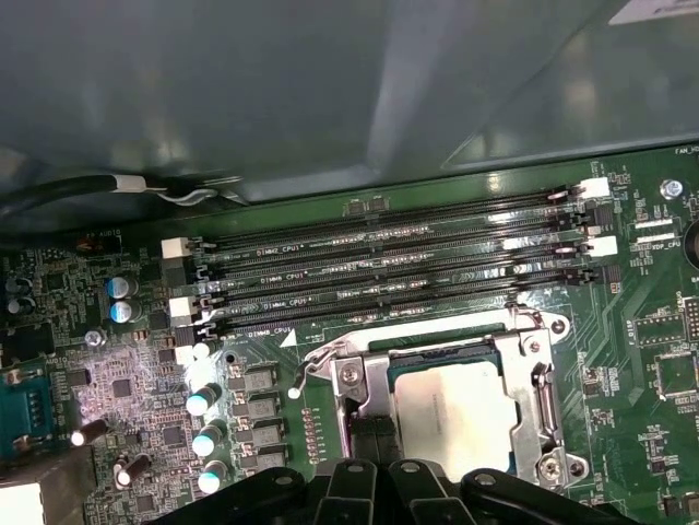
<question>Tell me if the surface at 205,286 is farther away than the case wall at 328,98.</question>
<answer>Yep</answer>
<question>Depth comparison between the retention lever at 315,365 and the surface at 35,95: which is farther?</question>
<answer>retention lever at 315,365</answer>
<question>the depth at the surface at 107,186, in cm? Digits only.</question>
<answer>11.6</answer>
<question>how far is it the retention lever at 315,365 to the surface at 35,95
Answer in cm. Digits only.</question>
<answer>12.2</answer>
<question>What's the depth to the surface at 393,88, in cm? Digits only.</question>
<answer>8.4</answer>
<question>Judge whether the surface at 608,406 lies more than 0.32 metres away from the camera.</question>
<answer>Nope</answer>
